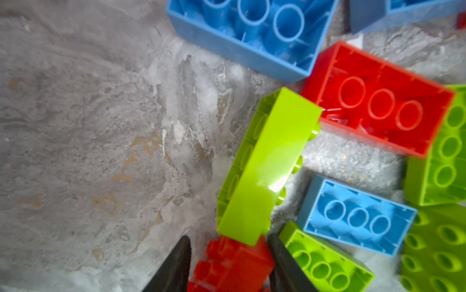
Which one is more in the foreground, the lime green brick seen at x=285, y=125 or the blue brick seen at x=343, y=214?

The lime green brick

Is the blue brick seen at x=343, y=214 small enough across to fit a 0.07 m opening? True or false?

True

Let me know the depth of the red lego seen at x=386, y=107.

0.079 m

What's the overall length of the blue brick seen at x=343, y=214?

0.066 m

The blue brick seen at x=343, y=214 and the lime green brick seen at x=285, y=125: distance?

0.071 m

